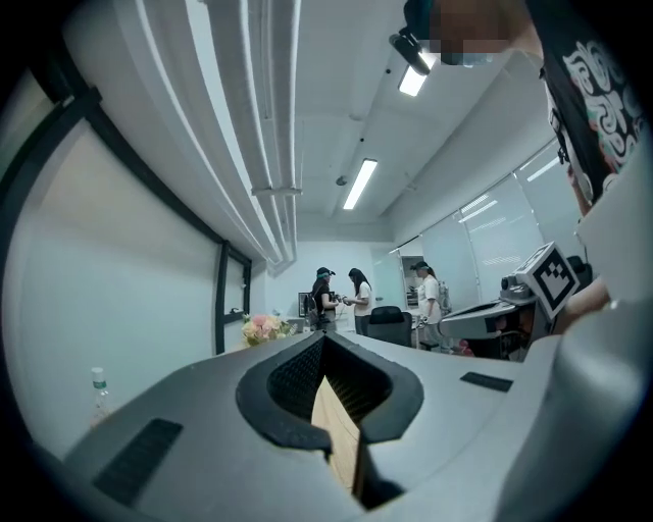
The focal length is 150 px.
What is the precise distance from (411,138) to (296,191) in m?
2.366

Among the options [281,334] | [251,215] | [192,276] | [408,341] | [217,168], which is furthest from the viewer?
[251,215]

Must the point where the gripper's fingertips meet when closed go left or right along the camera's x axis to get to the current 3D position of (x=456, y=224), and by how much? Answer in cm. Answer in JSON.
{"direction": "right", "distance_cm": 244.1}

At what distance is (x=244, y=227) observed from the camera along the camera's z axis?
150.8cm

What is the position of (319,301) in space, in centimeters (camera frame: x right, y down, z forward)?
(-8.7, 65.1, 222.2)

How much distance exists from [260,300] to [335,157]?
9.044 feet

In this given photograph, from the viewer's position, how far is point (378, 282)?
3.940 metres

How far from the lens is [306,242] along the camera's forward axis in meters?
3.917

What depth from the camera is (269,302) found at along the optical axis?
3.193 metres

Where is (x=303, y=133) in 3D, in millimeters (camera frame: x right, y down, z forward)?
(-322, -1816, 1857)

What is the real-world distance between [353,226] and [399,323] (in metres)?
3.248

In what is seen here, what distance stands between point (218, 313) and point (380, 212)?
448.6 cm

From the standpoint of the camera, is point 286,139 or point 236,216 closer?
point 286,139

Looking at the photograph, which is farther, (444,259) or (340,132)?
(444,259)

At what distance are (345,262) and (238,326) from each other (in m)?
2.808

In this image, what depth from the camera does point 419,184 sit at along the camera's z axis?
3.004m

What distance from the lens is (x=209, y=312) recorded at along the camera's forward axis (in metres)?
1.307

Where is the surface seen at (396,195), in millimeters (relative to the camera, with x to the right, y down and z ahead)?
(1813, -1605, 3575)

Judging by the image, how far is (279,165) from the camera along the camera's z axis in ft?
3.200

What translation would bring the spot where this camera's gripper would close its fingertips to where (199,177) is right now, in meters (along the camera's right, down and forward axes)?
(-0.756, -0.527, 0.585)

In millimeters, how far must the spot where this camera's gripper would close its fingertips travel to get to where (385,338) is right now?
1602

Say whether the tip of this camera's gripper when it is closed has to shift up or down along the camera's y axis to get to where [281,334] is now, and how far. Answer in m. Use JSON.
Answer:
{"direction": "down", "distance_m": 0.185}

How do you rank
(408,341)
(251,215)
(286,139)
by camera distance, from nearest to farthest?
(286,139), (408,341), (251,215)

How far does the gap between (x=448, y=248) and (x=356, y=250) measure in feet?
7.229

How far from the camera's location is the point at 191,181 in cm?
70.4

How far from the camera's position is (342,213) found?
4.308 metres

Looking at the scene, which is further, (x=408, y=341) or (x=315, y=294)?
(x=315, y=294)
